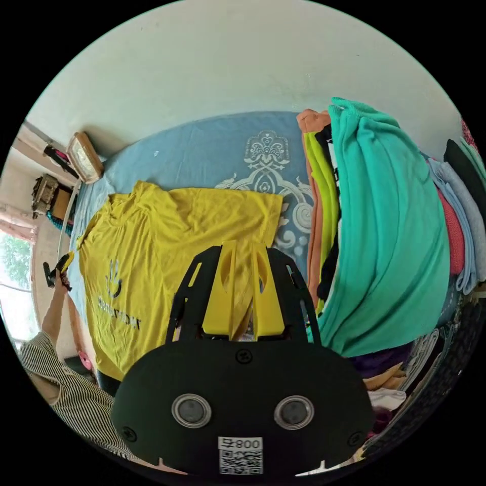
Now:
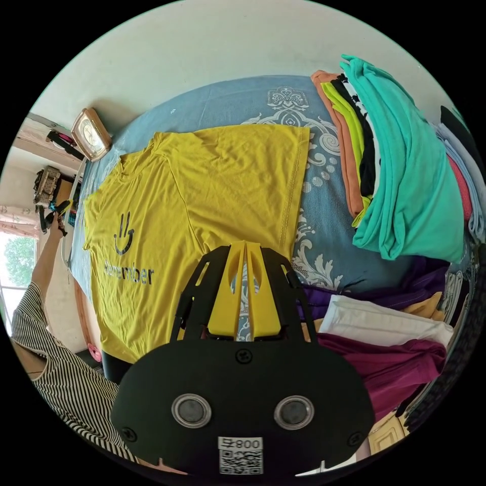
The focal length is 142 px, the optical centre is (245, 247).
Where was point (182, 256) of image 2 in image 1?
[162, 316]
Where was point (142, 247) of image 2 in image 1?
[130, 298]
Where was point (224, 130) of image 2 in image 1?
[197, 194]
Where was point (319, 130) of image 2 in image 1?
[295, 199]
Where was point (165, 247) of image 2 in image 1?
[149, 305]
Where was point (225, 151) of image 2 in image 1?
[197, 221]
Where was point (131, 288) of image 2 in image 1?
[123, 327]
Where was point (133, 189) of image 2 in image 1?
[120, 237]
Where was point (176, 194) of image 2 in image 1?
[155, 258]
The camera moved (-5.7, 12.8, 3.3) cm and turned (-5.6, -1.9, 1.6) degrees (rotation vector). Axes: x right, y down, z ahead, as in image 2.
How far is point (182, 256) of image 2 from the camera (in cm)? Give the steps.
Same point in image 1: (162, 316)
Lens distortion: too large to triangulate
Depth by eye ≈ 28.1 cm
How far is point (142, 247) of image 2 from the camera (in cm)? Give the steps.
Same point in image 1: (130, 298)
Lens distortion: too large to triangulate
Depth by eye ≈ 32.2 cm
